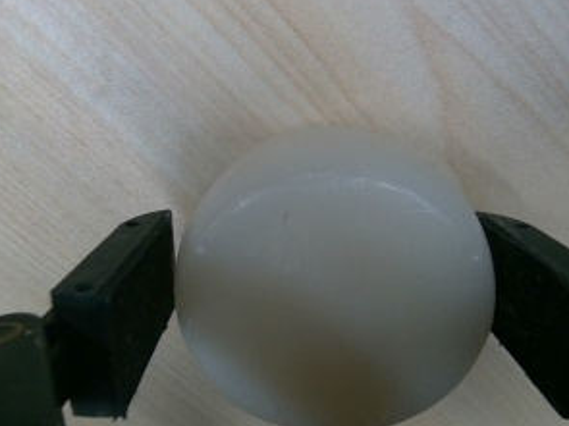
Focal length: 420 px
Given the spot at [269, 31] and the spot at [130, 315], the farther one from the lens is the spot at [269, 31].
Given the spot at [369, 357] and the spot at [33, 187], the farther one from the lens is the spot at [33, 187].
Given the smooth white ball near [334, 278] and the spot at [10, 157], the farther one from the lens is the spot at [10, 157].
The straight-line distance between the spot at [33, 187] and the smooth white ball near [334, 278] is 3.5 in.
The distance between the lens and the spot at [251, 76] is 3.9 in.
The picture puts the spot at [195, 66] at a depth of 3.9 in.
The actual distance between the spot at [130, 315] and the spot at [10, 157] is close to 2.7 in.
